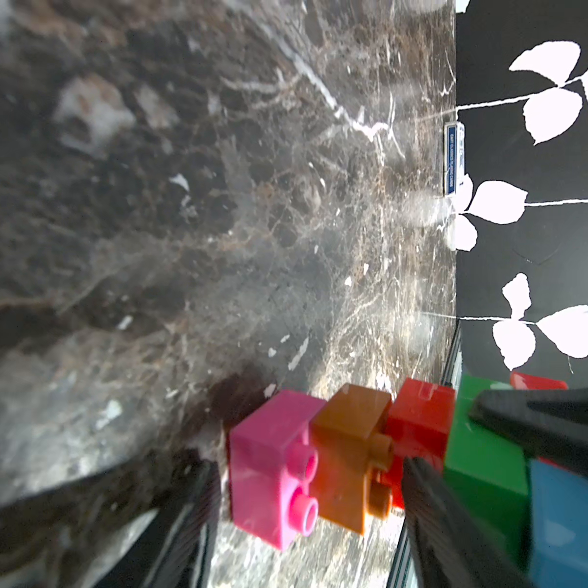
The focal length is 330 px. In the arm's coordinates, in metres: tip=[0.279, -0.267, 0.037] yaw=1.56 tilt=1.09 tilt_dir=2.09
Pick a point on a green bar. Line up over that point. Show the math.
Green bar: pixel (485, 462)
Spot straight below the gripper: (305, 471)
Gap right in the image ≈ 0.018 m
Gap up in the image ≈ 0.006 m
Image right, in the arm's axes = (cos(yaw), sin(yaw)) = (cos(1.56), sin(1.56)) = (0.011, 1.000)
Image up, in the arm's axes = (-sin(yaw), cos(yaw)) = (-1.000, 0.011)
Move = gap right × image right + gap up × image up = 0.018 × (0.011, 1.000) + 0.006 × (-1.000, 0.011) = (-0.006, 0.018) m
Goal = tip + move = (0.279, -0.267) + (-0.006, 0.018) = (0.273, -0.249) m
Distance to move = √((-0.006)² + 0.018²) = 0.019 m
Lined up before moving (within 0.02 m)? 0.019 < 0.02, so yes
